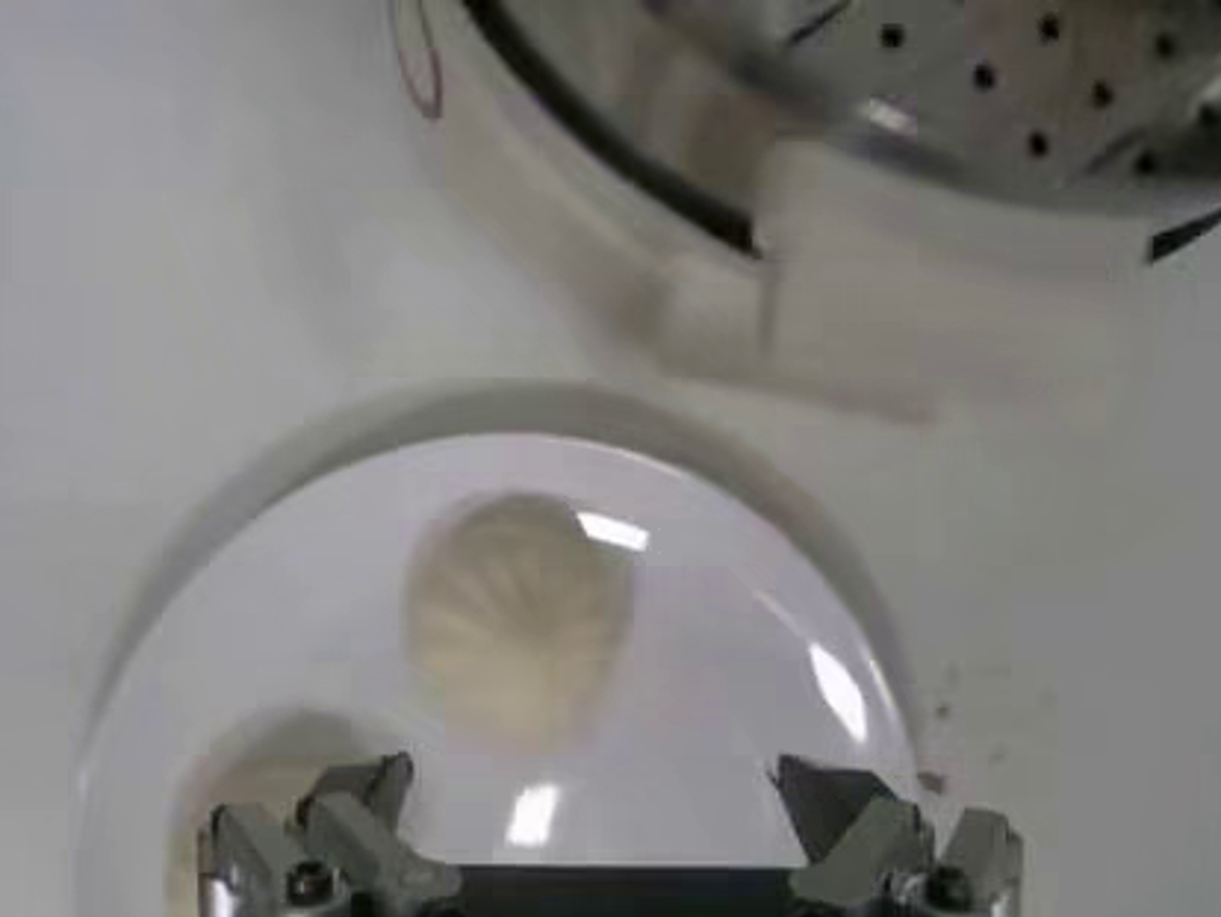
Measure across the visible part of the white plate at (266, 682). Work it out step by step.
Actual size ~ 27.7 cm
Opposite edges: (77, 855), (815, 572)
Apparent size = sqrt((815 - 77)**2 + (855 - 572)**2) = 790 px
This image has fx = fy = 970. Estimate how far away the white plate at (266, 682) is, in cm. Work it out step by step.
Depth = focal length * actual size / apparent size = 970 * 27.7 / 790 = 34.0 cm
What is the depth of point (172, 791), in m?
0.340
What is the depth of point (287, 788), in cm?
34.7
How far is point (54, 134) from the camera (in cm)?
34.7
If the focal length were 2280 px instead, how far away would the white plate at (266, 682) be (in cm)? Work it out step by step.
Depth = focal length * actual size / apparent size = 2280 * 27.7 / 790 = 79.9 cm
